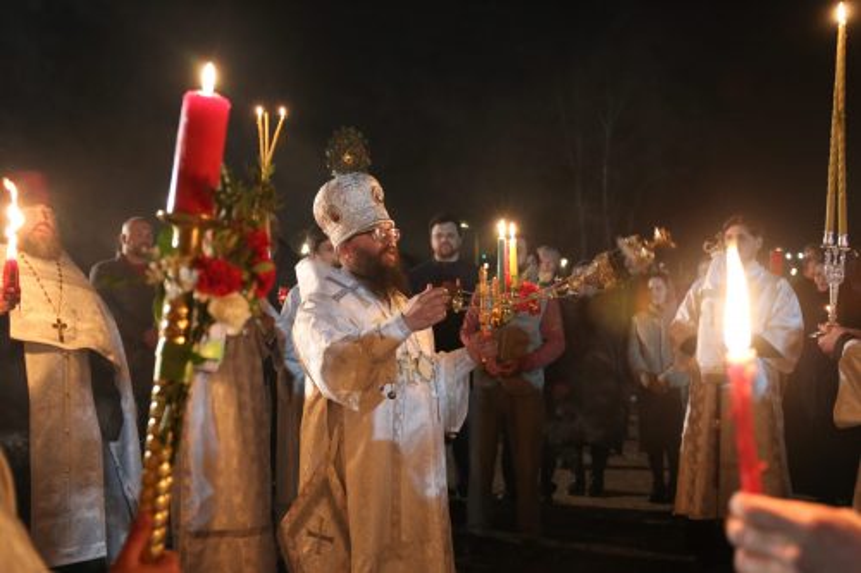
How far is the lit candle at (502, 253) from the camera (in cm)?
419.9
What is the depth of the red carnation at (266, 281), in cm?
196.1
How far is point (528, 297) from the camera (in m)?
4.215
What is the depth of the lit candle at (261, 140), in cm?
385.4
